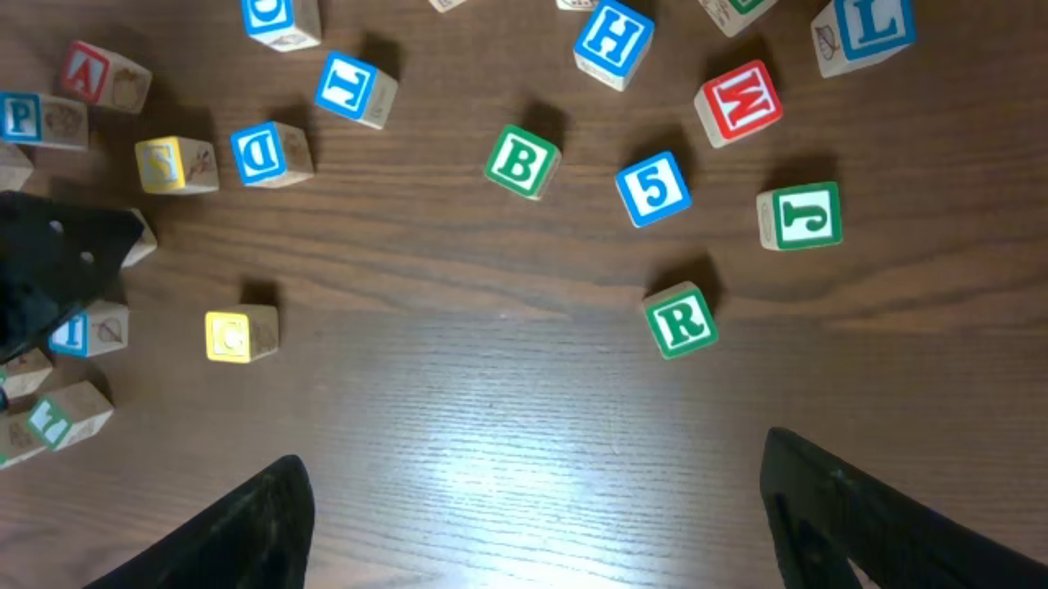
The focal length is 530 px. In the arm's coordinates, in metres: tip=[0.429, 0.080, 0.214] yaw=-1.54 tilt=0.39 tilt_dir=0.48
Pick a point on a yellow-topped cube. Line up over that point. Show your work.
Yellow-topped cube: pixel (239, 334)
Where the gripper would land: (585, 321)
Error right in the picture ≈ -0.206 m
Error up in the picture ≈ -0.011 m
Picture right, in the arm's axes = (cos(yaw), sin(yaw)) = (cos(-1.54), sin(-1.54)) = (0.031, -1.000)
Picture up, in the arm's axes = (-sin(yaw), cos(yaw)) = (1.000, 0.031)
Move = error right · picture right + error up · picture up = -0.206 · (0.031, -1.000) + (-0.011) · (1.000, 0.031) = (-0.017, 0.206) m
New position = tip + move = (0.429, 0.080) + (-0.017, 0.206) = (0.412, 0.286) m
Distance to move = √((-0.017)² + 0.206²) = 0.207 m
Lined up to begin with (within 0.02 m)? 0.207 ≥ 0.02, so no
